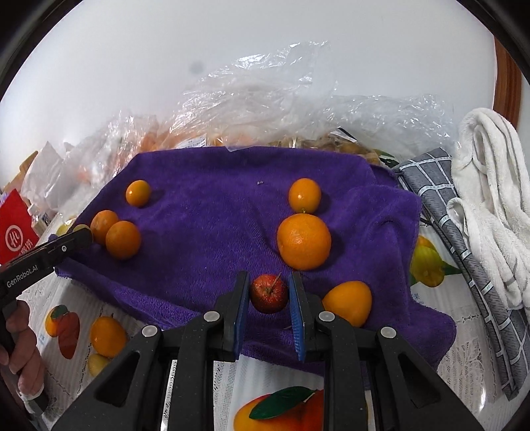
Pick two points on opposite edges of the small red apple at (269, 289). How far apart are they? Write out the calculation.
True size ≈ 2.2 cm
Opposite edges: (269, 274), (269, 314)
Apparent size = 314 - 274 = 40 px
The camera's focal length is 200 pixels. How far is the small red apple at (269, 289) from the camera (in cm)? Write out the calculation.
Depth = focal length * true size / apparent size = 200 * 2.2 / 40 = 11.0 cm
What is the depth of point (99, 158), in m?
0.265
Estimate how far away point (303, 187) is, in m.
0.185
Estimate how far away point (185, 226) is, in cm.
19.4
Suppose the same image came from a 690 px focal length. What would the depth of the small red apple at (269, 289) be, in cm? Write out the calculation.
Depth = focal length * true size / apparent size = 690 * 2.2 / 40 = 38.0 cm
